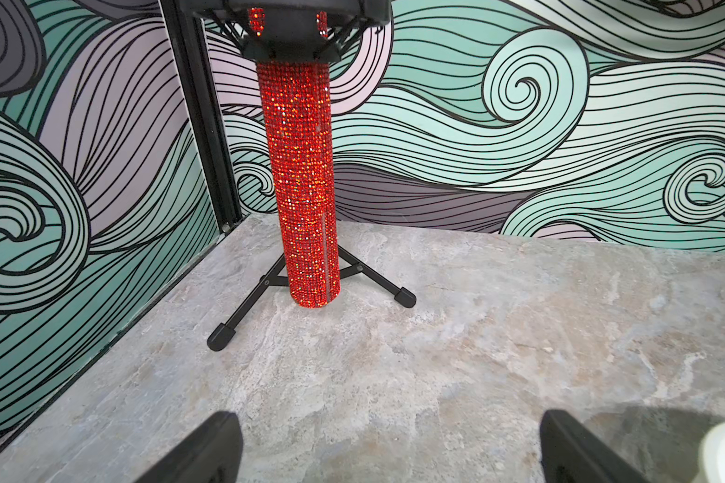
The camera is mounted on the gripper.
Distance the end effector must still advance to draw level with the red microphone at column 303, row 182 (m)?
0.150 metres.

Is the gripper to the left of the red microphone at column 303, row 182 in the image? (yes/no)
No.

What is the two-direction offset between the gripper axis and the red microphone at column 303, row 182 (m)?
0.058 metres left; 0.029 metres up.

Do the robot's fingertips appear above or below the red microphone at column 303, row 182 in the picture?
Below.

